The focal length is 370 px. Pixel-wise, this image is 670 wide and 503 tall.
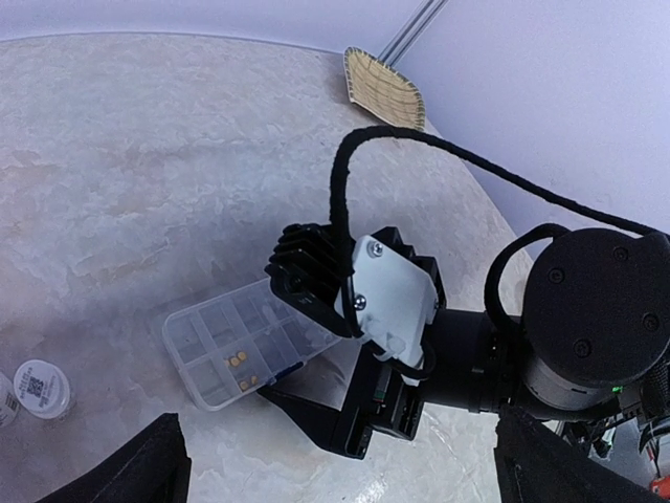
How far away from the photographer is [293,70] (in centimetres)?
50.7

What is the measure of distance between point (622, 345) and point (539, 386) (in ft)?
0.133

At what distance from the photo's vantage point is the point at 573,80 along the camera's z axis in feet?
1.743

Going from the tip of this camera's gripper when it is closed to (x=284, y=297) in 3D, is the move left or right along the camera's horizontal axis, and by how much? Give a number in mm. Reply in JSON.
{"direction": "left", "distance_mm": 22}

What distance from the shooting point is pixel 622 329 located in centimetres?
9.0

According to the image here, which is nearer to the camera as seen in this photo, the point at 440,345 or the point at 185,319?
the point at 440,345

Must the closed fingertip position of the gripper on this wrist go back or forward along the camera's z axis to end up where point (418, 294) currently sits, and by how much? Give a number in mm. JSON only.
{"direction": "forward", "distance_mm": 76}

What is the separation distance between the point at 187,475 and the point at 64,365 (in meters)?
0.144

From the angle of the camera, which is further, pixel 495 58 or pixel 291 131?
pixel 495 58

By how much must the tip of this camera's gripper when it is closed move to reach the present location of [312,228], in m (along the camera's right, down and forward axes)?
(-0.011, -0.060, 0.053)

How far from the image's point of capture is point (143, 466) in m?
0.070

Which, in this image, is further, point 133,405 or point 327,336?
point 327,336

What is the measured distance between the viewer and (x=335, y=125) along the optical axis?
0.478 m

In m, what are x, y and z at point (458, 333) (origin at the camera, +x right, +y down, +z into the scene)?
(0.063, 0.042, 0.182)

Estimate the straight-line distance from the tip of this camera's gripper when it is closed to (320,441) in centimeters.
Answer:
9.0

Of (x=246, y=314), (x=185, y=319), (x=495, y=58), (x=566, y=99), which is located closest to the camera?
(x=185, y=319)

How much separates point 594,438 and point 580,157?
18.98 inches

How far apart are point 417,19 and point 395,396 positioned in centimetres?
79.0

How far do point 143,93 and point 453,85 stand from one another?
0.616m

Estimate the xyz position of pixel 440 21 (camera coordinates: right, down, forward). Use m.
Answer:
(0.226, -0.500, 0.675)

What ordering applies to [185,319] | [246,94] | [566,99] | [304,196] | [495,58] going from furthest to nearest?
[495,58] > [566,99] > [246,94] > [304,196] > [185,319]

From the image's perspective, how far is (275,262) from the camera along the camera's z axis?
14.6 centimetres

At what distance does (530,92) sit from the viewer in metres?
0.597

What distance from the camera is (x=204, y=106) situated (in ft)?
1.189

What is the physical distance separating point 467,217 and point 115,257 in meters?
0.479

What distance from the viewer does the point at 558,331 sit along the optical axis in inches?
3.94

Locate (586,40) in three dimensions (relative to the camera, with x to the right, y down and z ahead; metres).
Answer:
(0.456, -0.385, 0.487)
